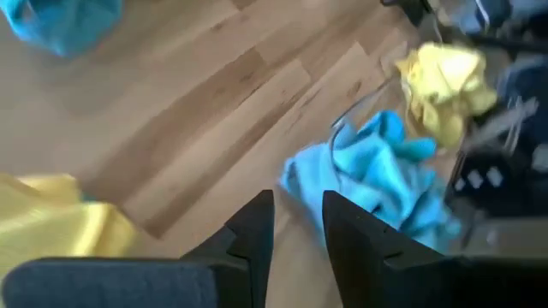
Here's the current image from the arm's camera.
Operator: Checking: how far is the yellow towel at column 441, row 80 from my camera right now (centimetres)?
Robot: 45.6 centimetres.
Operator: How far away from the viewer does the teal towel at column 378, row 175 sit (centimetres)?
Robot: 26.6 centimetres.
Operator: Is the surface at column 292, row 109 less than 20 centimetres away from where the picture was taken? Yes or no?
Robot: No.
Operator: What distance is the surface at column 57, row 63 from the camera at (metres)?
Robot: 0.229 metres.
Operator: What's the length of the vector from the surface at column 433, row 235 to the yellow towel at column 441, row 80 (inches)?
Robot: 11.3 inches.
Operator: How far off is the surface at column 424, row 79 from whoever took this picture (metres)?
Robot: 0.469 metres.
